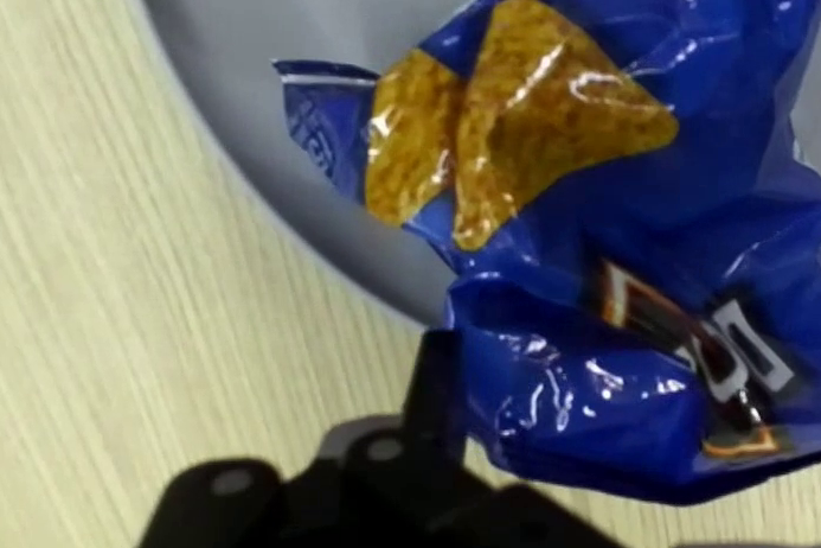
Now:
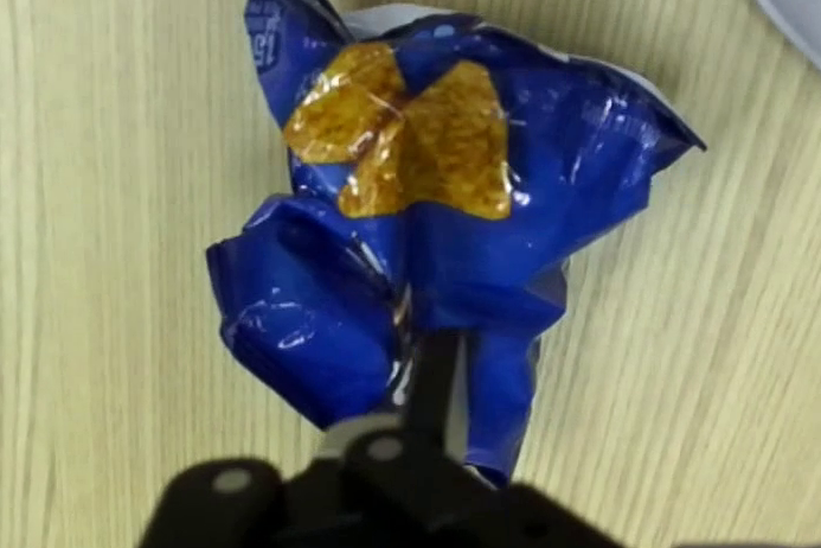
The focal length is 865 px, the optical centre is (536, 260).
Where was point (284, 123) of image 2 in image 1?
moved
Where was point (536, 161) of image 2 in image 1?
moved
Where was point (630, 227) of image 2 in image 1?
out of view
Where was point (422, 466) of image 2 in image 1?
on the gripper
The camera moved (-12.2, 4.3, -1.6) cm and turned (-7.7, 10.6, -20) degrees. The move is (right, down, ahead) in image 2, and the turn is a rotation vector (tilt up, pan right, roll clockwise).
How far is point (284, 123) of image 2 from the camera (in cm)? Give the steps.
In image 1: it moved, so can't triangulate
Depth by eye ≈ 20.5 cm
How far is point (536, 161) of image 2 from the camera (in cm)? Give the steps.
In image 1: it moved, so can't triangulate
Depth by eye ≈ 21.1 cm
